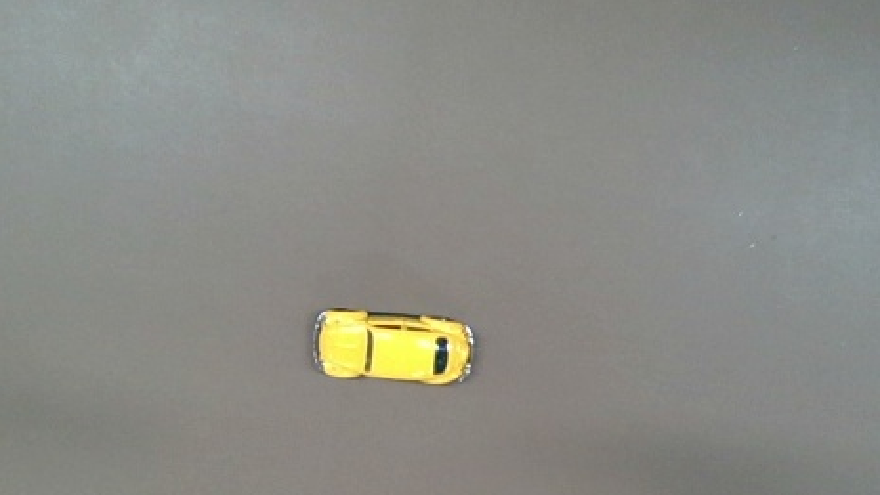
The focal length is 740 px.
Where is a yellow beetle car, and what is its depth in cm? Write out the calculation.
Position in the image: (359, 344)
Edges: (313, 341), (473, 352)
Size in the image = √((473 − 313)² + (352 − 341)²) = 160 px
Real size ≈ 11.2 cm
Distance = focal length × real size / size in the image = 740 × 11.2 / 160 = 51.8 cm
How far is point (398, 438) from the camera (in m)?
0.556
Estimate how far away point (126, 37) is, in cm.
51.3
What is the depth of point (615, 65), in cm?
49.9
